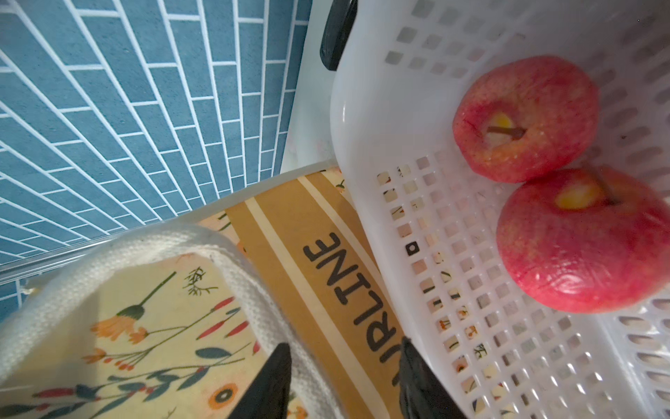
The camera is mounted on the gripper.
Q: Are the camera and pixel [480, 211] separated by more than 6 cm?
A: yep
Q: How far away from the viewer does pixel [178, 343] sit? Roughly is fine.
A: 14 cm
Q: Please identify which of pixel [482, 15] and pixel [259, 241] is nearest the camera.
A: pixel [482, 15]
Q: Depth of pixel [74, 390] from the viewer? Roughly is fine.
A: 12 cm
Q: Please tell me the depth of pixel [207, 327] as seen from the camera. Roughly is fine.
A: 15 cm
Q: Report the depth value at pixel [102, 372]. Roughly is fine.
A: 13 cm
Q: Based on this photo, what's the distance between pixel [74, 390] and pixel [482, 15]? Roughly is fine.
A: 25 cm
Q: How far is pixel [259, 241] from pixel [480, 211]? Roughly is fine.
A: 16 cm
